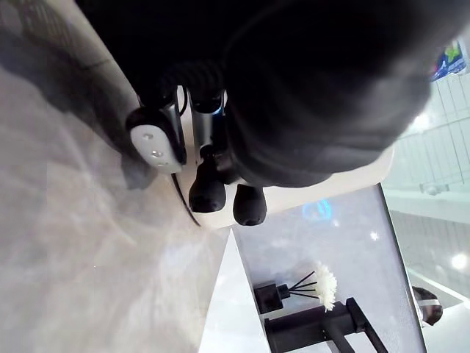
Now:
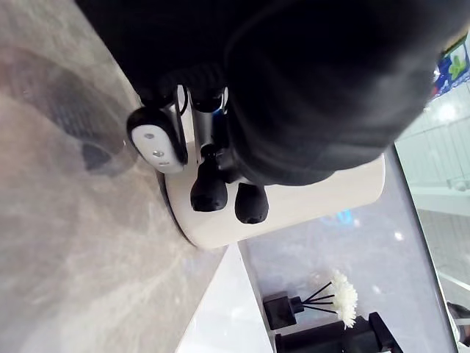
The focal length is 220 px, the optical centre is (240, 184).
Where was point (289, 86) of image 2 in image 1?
on the gripper
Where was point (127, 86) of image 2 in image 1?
hidden
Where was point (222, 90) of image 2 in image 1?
on the gripper
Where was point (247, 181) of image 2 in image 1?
on the gripper
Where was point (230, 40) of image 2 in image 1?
on the gripper
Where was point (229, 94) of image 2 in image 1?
on the gripper
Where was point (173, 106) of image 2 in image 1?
on the gripper
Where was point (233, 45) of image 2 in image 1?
on the gripper
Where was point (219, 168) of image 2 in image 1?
on the gripper
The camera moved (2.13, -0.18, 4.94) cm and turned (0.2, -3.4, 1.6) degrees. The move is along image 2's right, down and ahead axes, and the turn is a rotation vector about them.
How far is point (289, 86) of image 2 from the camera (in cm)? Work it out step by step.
Match in image 1: it moves with the camera, so can't triangulate
Estimated depth ≈ 4.8 cm
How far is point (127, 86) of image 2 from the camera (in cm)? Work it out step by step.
Match in image 1: hidden, so can't triangulate
Estimated depth ≈ 15.1 cm
